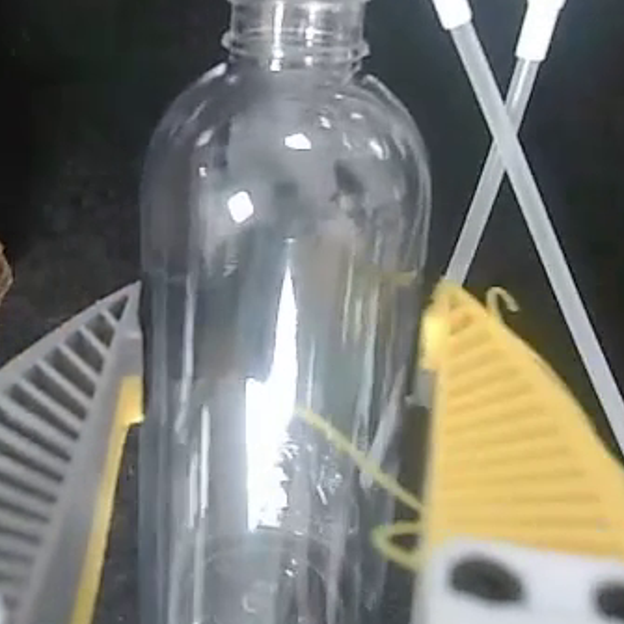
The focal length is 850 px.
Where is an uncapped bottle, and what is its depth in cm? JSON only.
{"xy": [287, 170], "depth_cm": 11.5}
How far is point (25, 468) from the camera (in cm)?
9.5
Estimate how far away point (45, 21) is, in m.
0.141
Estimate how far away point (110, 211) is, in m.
0.151
